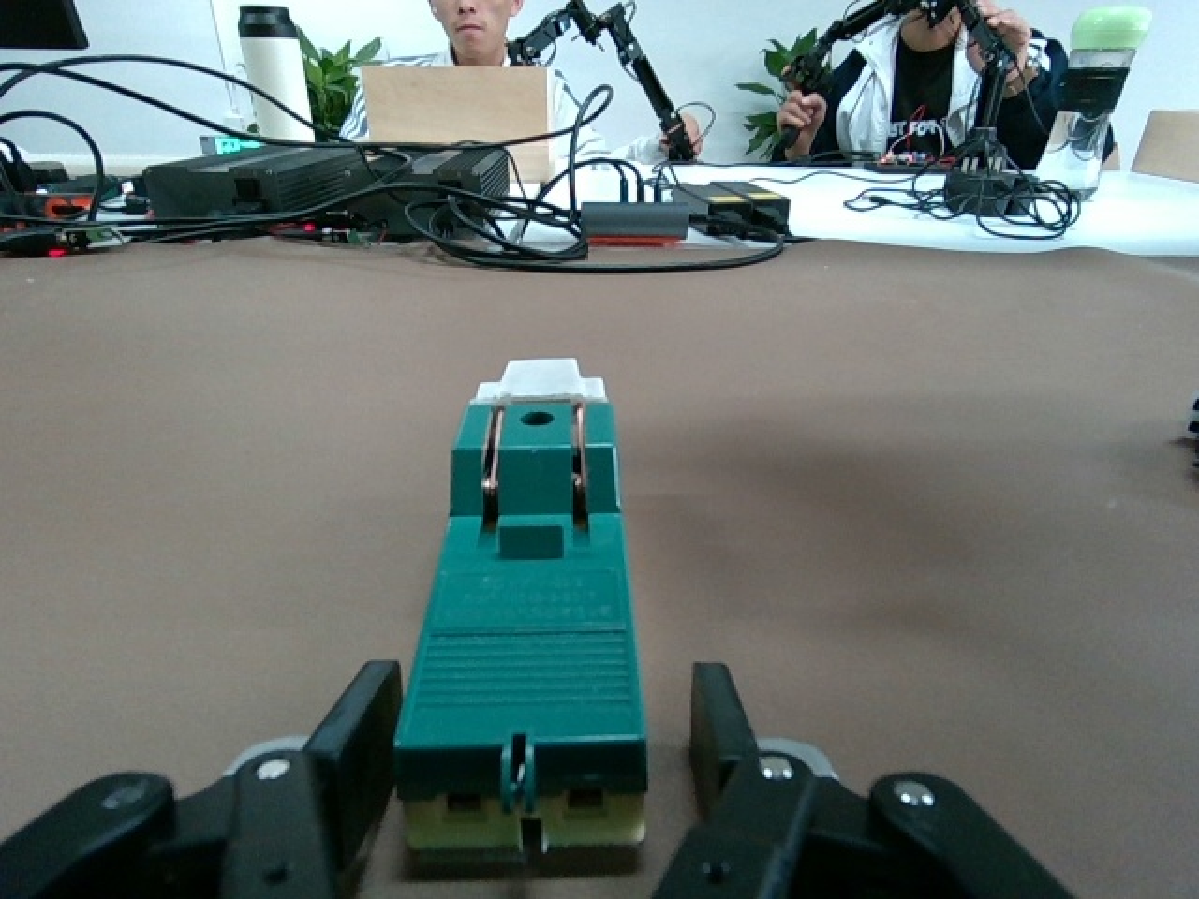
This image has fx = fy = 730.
depth from camera for the load switch @ 532,618
Give it in cm. Just the number. 14.8
The load switch @ 532,618: how wide, in cm? Just the number. 4.3
